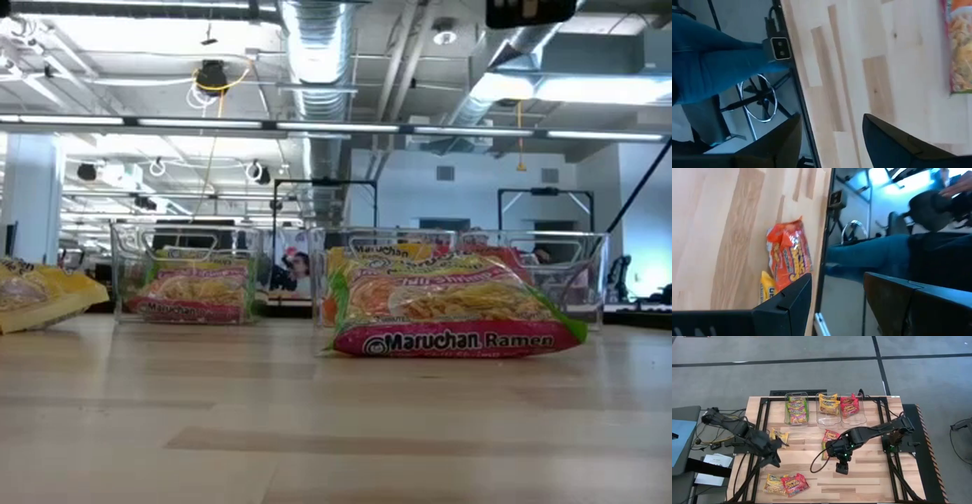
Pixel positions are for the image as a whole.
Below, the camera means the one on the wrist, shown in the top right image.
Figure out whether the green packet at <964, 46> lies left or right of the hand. Right.
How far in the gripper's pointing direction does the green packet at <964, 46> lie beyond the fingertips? ~9.1 cm.
